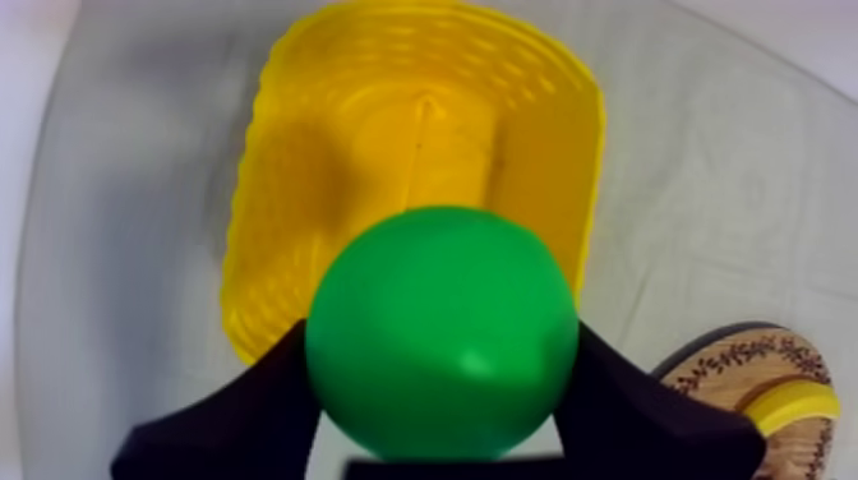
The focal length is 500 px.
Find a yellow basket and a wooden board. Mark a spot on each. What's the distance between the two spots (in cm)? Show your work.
Yellow basket: at (427, 107), depth ≈ 35.2 cm
Wooden board: at (734, 364), depth ≈ 37.5 cm
Gap across the image ≈ 34.7 cm
Depth gap = 37.5 − 35.2 = 2.3 cm
Total distance = √(gap across the image² + depth gap²) = √(34.7² + 2.3²) = 34.8 cm
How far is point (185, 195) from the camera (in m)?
0.351
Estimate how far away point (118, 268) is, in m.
0.349
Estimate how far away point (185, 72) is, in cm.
34.8
